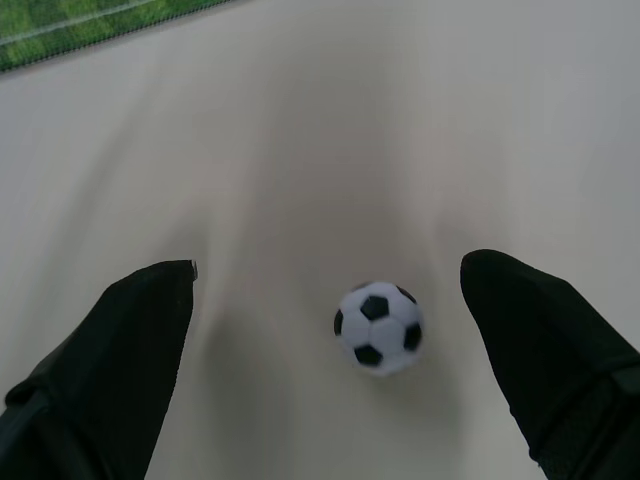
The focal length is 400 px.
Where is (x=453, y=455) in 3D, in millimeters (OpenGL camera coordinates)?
(31, -48, -87)

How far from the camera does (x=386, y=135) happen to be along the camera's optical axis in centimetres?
14.3

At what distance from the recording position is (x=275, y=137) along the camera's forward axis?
0.143 m

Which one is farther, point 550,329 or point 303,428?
point 303,428

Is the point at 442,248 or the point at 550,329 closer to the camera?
the point at 550,329

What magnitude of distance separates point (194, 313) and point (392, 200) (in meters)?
0.071

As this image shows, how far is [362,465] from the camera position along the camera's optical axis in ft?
0.285

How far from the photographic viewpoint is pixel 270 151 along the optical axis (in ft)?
0.462

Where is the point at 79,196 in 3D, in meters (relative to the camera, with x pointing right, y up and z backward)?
(-0.081, 0.015, -0.134)

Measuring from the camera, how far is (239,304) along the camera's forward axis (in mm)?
114

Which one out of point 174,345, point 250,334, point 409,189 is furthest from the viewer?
point 409,189

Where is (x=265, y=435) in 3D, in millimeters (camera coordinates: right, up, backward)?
(-12, -46, -92)

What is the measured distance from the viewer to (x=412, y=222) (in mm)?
126

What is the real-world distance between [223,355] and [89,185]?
3.13 inches

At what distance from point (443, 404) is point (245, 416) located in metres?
0.047

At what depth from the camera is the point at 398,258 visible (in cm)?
11.8

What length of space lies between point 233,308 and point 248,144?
0.201 ft

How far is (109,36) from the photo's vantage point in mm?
168

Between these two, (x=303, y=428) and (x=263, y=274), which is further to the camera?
(x=263, y=274)

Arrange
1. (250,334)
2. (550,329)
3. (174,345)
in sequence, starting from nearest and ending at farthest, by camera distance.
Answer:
(550,329)
(174,345)
(250,334)

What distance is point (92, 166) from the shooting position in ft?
0.458

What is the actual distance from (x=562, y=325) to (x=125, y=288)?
3.02 inches

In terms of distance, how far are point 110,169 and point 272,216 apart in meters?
0.062
